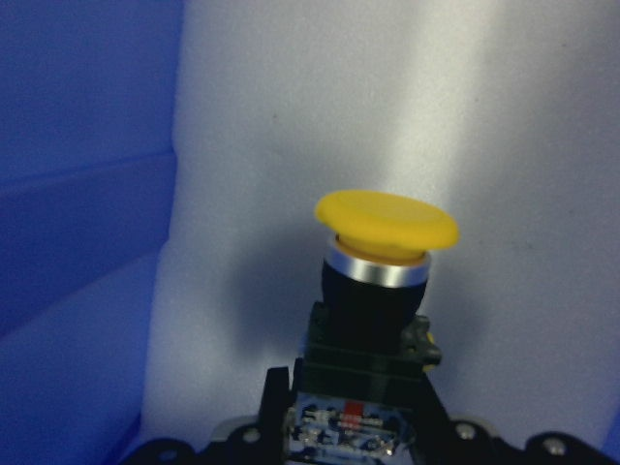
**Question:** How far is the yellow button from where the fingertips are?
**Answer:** 6.6 centimeters

